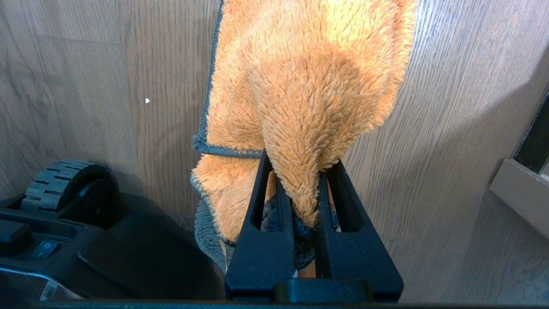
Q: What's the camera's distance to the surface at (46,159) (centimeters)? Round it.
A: 49
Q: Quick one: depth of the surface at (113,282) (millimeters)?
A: 305
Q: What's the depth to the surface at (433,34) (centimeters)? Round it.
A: 38
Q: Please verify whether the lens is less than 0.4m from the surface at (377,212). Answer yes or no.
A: no
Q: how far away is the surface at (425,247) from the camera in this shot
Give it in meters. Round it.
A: 0.53
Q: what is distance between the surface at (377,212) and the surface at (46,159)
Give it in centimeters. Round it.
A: 61
